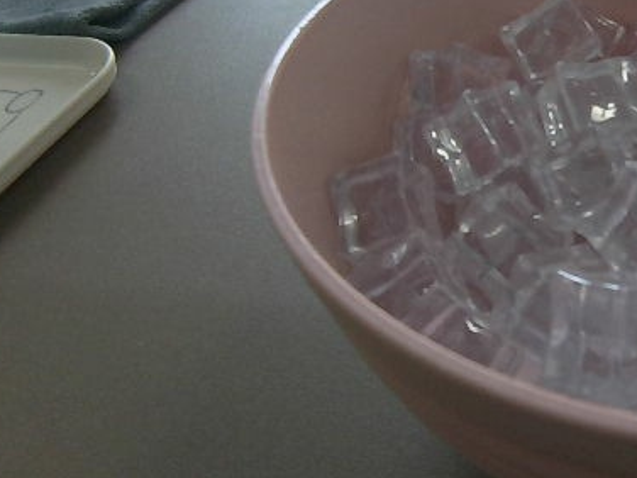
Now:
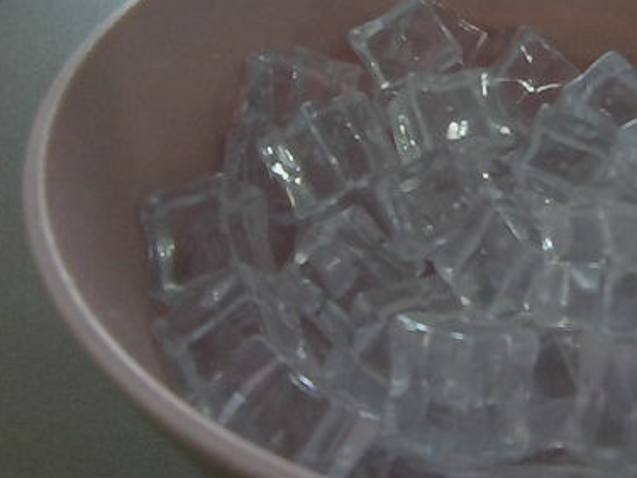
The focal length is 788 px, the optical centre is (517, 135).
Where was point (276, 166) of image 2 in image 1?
[440, 149]
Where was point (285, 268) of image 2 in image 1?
[451, 237]
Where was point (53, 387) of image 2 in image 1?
[247, 357]
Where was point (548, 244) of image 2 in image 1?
out of view
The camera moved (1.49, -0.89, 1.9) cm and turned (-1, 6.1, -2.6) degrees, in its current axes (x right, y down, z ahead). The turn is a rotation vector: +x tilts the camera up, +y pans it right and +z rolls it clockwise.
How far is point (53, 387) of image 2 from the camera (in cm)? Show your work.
Match in image 1: (247, 357)
Lens distortion: small
Corrected for the turn = (247, 357) rotated by (1, -6.1, 2.6) degrees = (141, 337)
Parallax in x = 141 - 53 = 88 px
Pixels from centre = 141 - 517 = -376 px
Depth = (focal length * move right - pixels from centre * move ahead) / parallax = (788 * 1.49 - (-376) * 1.9) / 88 = (1174.12 - (-714.4)) / 88 = 1888.52 / 88 = 21.5 cm
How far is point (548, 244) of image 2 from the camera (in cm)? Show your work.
Match in image 1: out of view, so can't triangulate
Estimated depth ~ 17.2 cm
